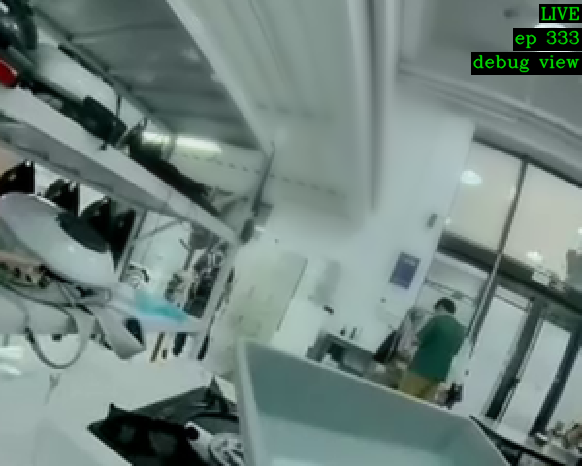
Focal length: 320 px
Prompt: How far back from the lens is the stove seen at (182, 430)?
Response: 0.23 meters

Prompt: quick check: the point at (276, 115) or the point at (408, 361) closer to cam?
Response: The point at (276, 115)

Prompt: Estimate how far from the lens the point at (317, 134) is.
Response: 3.15 meters

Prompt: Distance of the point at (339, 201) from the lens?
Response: 4.52 meters

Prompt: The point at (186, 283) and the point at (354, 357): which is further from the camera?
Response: The point at (354, 357)

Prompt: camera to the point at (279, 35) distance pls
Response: 2.16 meters

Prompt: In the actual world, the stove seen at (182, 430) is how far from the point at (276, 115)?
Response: 3.19 meters

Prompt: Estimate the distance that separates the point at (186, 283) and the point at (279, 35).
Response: 1.81 meters

